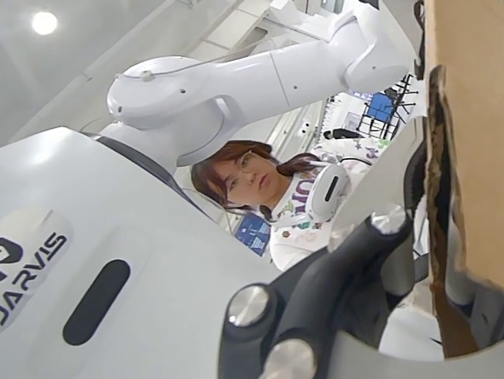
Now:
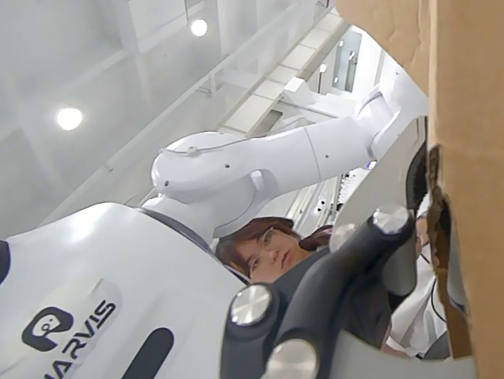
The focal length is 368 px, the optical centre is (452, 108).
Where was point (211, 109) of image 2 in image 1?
[192, 22]
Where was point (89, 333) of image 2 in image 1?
[39, 264]
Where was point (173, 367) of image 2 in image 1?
[129, 298]
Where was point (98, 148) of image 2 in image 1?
[75, 55]
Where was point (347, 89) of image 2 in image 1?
[336, 11]
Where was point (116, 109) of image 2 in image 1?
[93, 15]
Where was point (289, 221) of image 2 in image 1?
[267, 146]
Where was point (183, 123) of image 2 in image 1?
[163, 35]
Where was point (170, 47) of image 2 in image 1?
out of view
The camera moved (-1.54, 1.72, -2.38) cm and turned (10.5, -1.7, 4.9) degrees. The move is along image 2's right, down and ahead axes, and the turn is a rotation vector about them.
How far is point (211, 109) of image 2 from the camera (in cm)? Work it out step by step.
Match in image 1: (192, 22)
Lens distortion: too large to triangulate
Estimated depth ≈ 511.3 cm
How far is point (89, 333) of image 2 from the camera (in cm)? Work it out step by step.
Match in image 1: (39, 264)
Lens distortion: too large to triangulate
Estimated depth ≈ 25.6 cm
